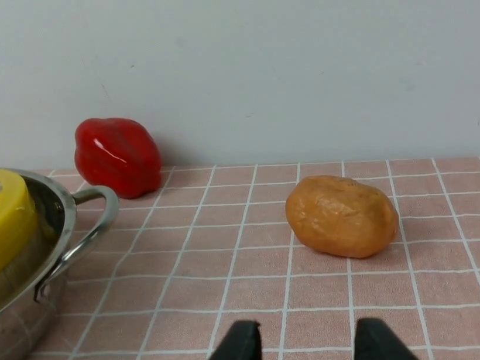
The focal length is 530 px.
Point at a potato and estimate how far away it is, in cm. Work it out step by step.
Position in the image: (343, 218)
Edge pixels: (285, 208), (398, 224)
Span in pixels = sqrt((398 - 285)^2 + (224 - 208)^2) = 114 px
Physical span: about 8.9 cm
Distance = focal length * physical span / span in pixels = 530 * 8.9 / 114 = 41.4 cm
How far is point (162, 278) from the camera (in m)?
0.42
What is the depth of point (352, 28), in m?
0.50
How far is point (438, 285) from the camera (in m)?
0.38
